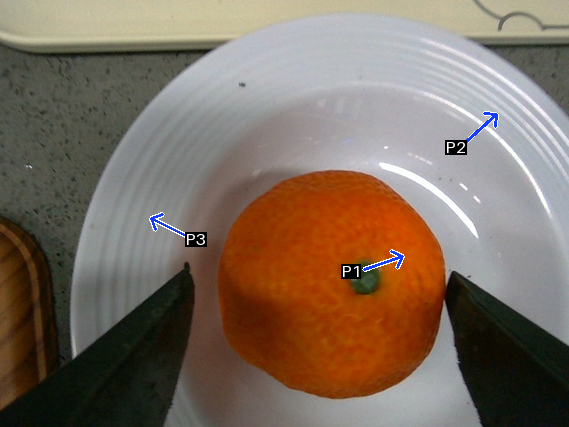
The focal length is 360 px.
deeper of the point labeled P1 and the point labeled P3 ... the point labeled P3
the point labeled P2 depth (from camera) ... 153 mm
